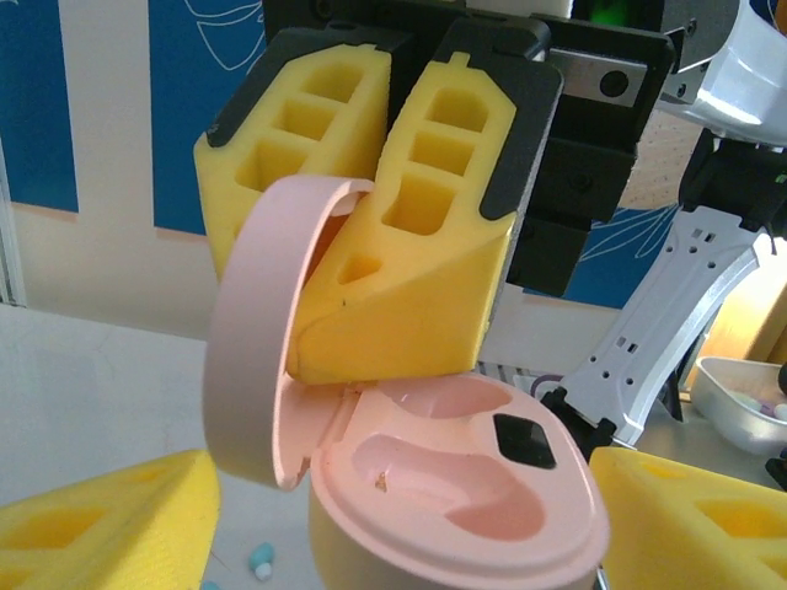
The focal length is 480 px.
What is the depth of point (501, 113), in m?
0.086
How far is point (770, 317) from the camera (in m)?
0.835
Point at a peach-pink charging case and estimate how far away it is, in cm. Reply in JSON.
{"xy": [440, 491], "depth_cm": 6.7}
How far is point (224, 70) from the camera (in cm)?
61.1
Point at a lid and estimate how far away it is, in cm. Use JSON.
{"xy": [252, 400], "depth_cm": 5.3}
